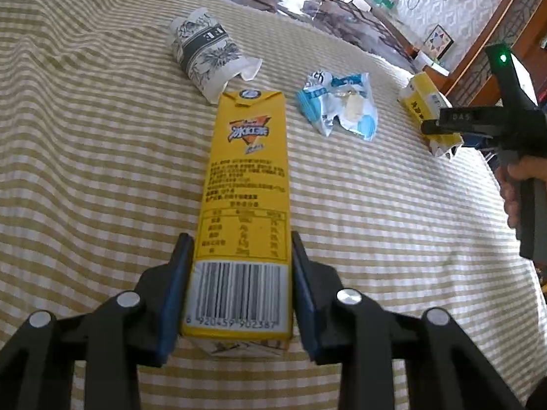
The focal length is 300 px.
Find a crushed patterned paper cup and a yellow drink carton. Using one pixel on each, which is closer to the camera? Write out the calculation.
Crushed patterned paper cup: at (210, 52), depth ≈ 23.1 cm
Yellow drink carton: at (242, 210), depth ≈ 10.8 cm
Comparison: 10.8 < 23.1
Answer: yellow drink carton
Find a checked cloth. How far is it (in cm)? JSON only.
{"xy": [45, 151], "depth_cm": 15.5}
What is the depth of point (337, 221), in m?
0.21
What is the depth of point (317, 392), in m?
0.12
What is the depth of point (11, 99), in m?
0.17
